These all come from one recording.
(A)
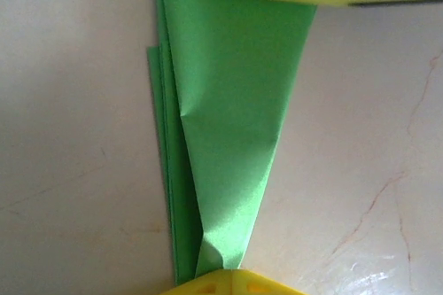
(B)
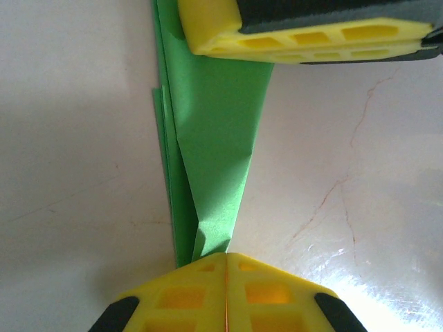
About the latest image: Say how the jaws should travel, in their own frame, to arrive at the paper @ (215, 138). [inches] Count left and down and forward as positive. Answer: +0.1, -1.6, +0.7
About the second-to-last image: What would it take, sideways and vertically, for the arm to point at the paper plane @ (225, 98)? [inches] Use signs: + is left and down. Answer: +0.1, -1.9
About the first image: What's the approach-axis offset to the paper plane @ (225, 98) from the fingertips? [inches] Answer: 0.6
